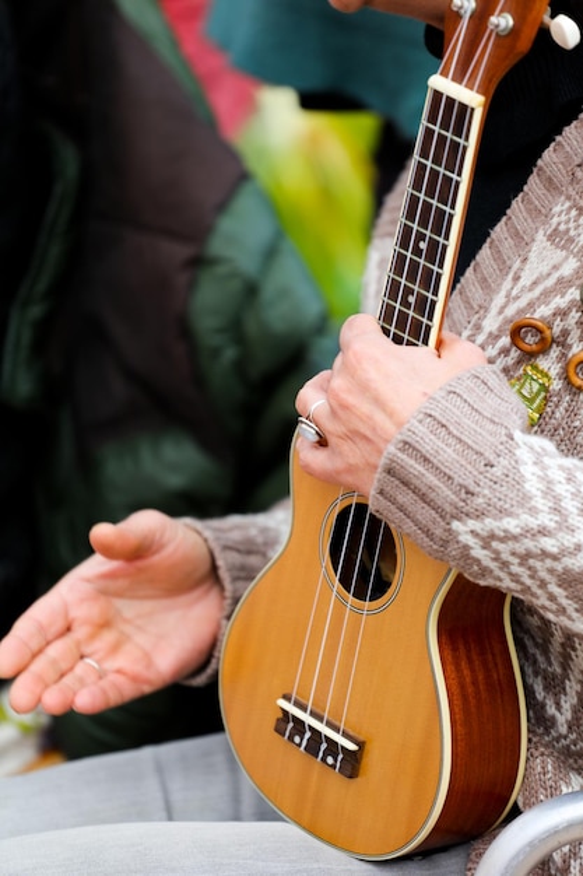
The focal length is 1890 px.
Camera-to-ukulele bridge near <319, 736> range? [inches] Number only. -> 39.4
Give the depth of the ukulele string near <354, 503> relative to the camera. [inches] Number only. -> 39.1
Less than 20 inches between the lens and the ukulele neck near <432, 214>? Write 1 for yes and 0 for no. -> 0
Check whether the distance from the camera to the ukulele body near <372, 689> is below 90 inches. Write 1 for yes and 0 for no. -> 1
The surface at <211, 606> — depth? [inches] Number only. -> 45.1
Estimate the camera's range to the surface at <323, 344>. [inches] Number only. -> 56.9
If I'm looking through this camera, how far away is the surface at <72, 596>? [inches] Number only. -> 43.6
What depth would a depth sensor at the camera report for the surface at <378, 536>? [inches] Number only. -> 39.0
